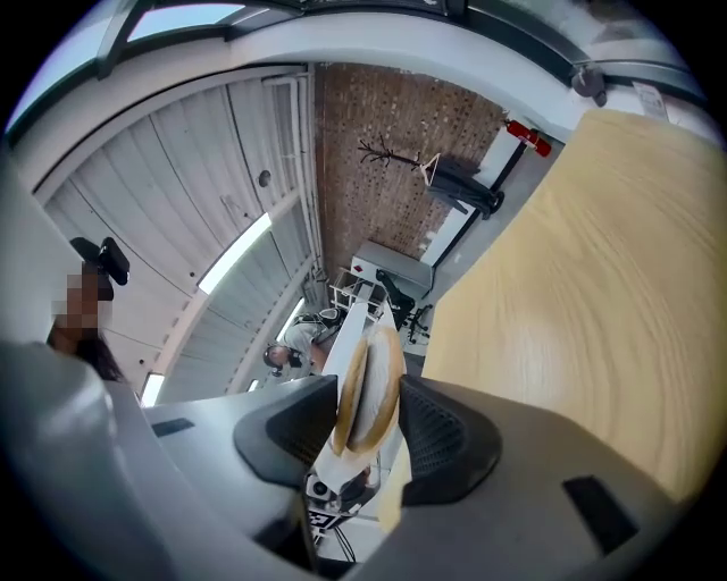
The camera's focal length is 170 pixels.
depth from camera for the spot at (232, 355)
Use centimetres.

263.0 centimetres.

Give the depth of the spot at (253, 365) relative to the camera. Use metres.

3.182 metres.

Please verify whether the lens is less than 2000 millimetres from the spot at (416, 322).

No.

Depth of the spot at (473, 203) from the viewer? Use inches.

67.3 inches.

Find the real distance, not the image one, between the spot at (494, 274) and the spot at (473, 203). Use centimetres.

202.6 centimetres.

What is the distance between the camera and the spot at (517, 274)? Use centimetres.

22.1 centimetres.

